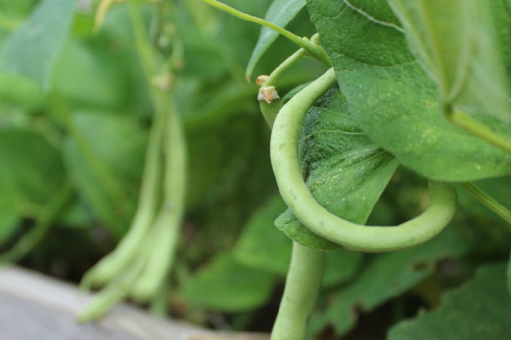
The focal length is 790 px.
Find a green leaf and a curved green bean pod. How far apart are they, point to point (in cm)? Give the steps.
Green leaf: at (338, 169), depth ≈ 25.0 cm
Curved green bean pod: at (330, 220), depth ≈ 22.3 cm
Gap in the image plane ≈ 1.5 cm
Depth gap = 25.0 - 22.3 = 2.7 cm
Distance = √(gap in the image plane² + depth gap²) = √(1.5² + 2.7²) = 3.1 cm
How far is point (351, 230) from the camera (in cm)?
22.1
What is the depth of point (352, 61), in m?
0.242
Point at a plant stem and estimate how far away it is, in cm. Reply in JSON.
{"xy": [283, 67], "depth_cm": 25.3}
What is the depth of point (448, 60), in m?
0.194
